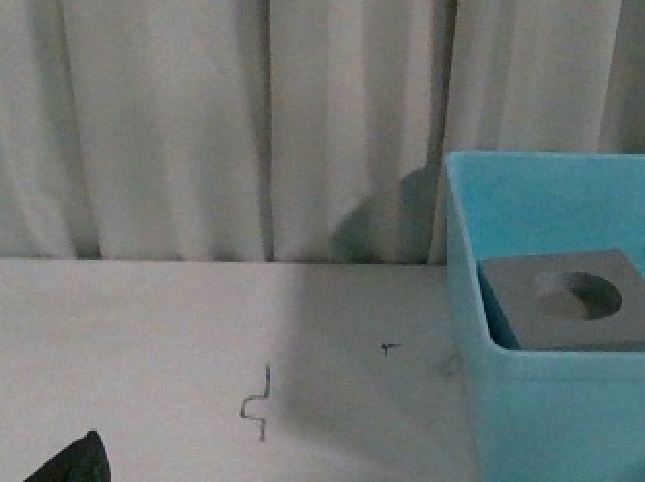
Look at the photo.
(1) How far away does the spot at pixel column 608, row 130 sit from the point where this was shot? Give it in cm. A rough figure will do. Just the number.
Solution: 59
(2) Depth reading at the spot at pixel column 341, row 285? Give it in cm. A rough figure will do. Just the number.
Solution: 62
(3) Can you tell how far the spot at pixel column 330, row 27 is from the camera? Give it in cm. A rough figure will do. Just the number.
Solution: 53
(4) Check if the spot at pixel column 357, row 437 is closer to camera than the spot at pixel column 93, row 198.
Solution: Yep
